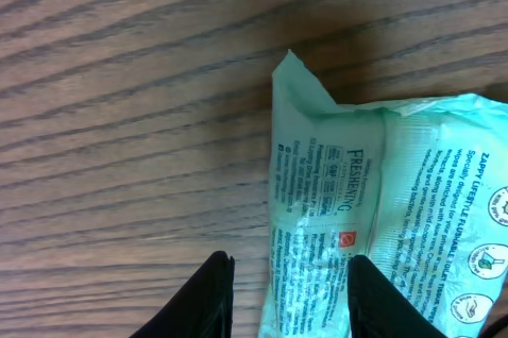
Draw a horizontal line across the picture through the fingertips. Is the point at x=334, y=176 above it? yes
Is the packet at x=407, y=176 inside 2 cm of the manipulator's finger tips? no
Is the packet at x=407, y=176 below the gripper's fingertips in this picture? no
